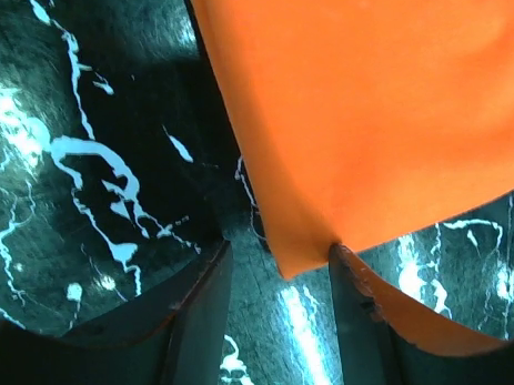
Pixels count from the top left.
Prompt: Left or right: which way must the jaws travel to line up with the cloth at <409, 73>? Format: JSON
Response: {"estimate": "right"}

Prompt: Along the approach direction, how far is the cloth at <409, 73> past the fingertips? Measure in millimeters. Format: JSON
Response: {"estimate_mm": 36}

